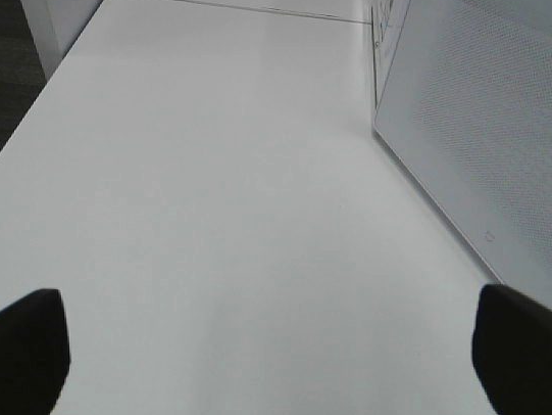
Query: i need the depth for the point at column 434, row 228
Measure in m. Return JSON.
Result: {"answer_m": 0.456}
Query: How far away from the viewer does the point at column 480, row 333 sit in m? Return JSON.
Result: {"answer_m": 0.120}
Query: what is distance of the point at column 471, row 158 to the camera
Measure in m. Return JSON.
Result: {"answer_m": 0.399}
Query: Check whether the point at column 193, row 81 lies at a greater depth than the point at column 162, row 310. Return JSON.
Result: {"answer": true}
Query: How far is the point at column 186, row 344 from me, looking through this camera in m? Return JSON.
Result: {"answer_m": 0.372}
